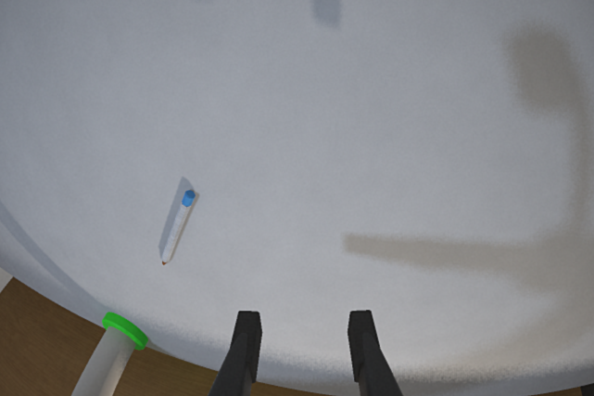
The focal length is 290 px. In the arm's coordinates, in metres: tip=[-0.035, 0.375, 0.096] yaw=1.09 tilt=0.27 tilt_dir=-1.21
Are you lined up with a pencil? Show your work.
Pencil: pixel (178, 224)
Going straight down, the gripper lands at: (326, 219)
Offset right in the image ≈ -0.116 m
Offset up in the image ≈ -0.016 m
Image right, in the arm's axes = (cos(yaw), sin(yaw)) = (cos(1.09), sin(1.09)) = (0.462, 0.887)
Image up, in the arm's axes = (-sin(yaw), cos(yaw)) = (-0.887, 0.462)
Move = offset right * image right + offset up * image up = -0.116 * (0.462, 0.887) + (-0.016) * (-0.887, 0.462) = (-0.039, -0.110) m
Goal = tip + move = (-0.035, 0.375) + (-0.039, -0.110) = (-0.074, 0.265) m
Distance to move = sqrt((-0.039)^2 + (-0.110)^2) = 0.117 m
Lined up (within 0.02 m)? 0.117 >= 0.02, so no
